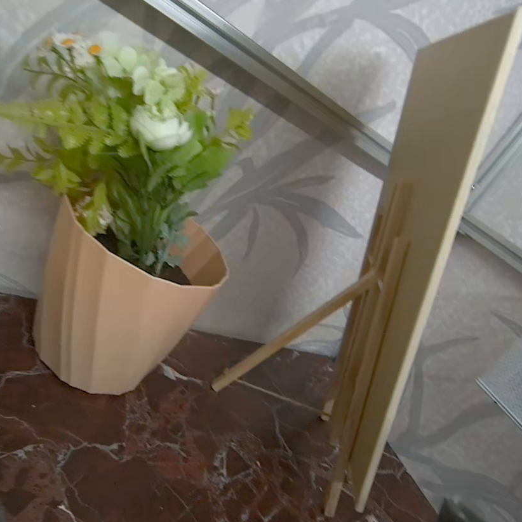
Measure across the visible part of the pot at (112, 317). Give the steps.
Real size ≈ 16.7 cm
Opposite edges: (43, 286), (197, 317)
Size in pixels = sqrt((197 - 43)^2 + (317 - 286)^2) = 157 px
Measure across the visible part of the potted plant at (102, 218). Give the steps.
Real size ≈ 33.3 cm
Opposite edges: (74, 386), (131, 46)
Size in pixels = sqrt((131 - 74)^2 + (386 - 46)^2) = 345 px
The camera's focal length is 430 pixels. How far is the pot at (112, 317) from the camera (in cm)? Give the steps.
Depth = focal length * real size / size in pixels = 430 * 16.7 / 157 = 45.7 cm
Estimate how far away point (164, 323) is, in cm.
44.8
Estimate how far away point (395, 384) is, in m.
0.41
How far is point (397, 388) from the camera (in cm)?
40.8
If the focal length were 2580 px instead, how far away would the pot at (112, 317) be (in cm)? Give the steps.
Depth = focal length * real size / size in pixels = 2580 * 16.7 / 157 = 274.4 cm
